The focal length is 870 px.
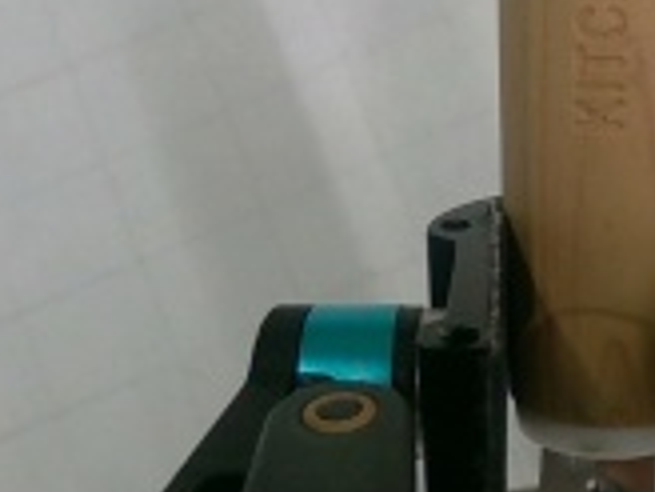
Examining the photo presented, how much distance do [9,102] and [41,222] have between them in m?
0.024

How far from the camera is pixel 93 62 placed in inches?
6.77

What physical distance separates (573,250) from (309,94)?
0.086 meters

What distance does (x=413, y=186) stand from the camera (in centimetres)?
15.3

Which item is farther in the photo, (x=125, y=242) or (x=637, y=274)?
(x=125, y=242)

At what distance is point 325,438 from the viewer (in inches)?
2.56

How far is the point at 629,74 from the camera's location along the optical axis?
7.5cm

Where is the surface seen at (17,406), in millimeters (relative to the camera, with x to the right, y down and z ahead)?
(-52, 28, 165)

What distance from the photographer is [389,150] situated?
0.155 metres

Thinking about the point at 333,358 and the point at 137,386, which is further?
the point at 137,386

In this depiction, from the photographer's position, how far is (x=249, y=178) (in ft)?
0.529

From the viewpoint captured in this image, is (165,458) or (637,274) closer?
(637,274)

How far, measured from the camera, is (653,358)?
8.5 cm

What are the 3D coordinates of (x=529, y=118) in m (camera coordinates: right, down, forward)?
(0.020, -0.012, 0.083)

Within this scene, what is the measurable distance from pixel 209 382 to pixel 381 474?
0.328ft

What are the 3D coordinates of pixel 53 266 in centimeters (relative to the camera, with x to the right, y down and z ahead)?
(-4.7, 0.3, 16.7)

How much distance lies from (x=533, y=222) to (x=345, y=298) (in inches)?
2.80

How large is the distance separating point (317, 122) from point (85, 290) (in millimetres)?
50

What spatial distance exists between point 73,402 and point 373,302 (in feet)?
0.180

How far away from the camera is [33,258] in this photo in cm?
16.9

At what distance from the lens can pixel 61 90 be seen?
17.3 centimetres
